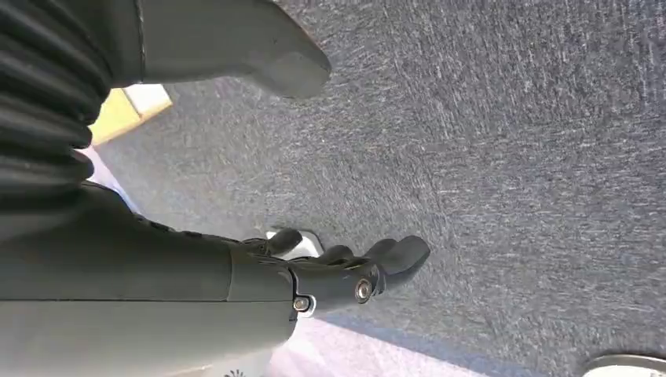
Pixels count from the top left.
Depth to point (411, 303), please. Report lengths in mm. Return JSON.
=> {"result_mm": 1188}
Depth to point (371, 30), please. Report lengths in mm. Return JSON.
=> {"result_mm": 680}
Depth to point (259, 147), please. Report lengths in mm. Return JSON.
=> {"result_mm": 1128}
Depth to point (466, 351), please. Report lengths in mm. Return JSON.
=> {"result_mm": 1176}
